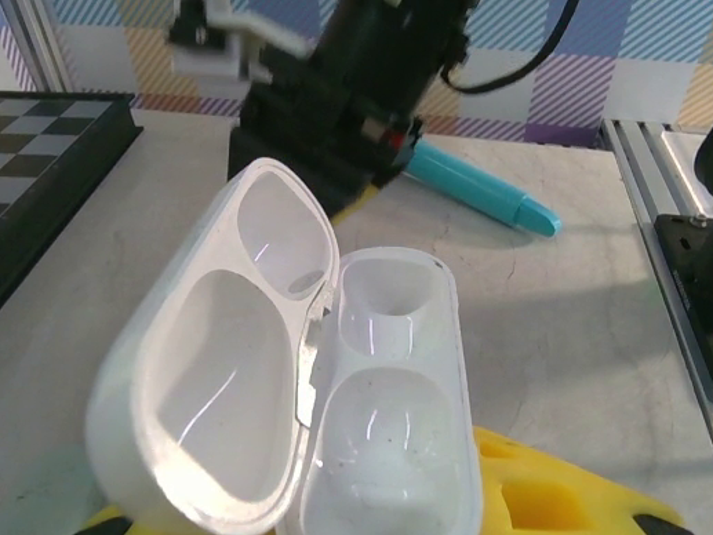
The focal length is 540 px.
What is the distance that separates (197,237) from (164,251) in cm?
42.0

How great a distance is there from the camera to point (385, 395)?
0.068 meters

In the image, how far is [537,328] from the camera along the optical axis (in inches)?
15.18

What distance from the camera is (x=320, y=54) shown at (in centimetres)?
23.5

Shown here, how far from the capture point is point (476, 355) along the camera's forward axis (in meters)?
0.368

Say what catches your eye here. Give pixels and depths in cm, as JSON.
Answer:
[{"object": "case", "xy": [385, 447], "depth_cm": 6.3}]

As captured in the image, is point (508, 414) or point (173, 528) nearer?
point (173, 528)

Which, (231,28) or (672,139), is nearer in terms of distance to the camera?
(231,28)

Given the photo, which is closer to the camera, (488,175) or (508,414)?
(508,414)

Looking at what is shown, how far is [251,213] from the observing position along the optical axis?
0.257ft

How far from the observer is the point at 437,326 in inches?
3.09

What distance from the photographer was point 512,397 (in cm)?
34.2

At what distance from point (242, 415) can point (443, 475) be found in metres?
0.023

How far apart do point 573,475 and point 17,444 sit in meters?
0.348

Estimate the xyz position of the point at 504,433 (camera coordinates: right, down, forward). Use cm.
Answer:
(8.8, 9.9, 32.2)

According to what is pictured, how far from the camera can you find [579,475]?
70 millimetres

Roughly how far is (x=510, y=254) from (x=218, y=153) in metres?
0.330

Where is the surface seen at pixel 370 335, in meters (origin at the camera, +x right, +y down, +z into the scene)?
(0.002, 0.010, 0.077)
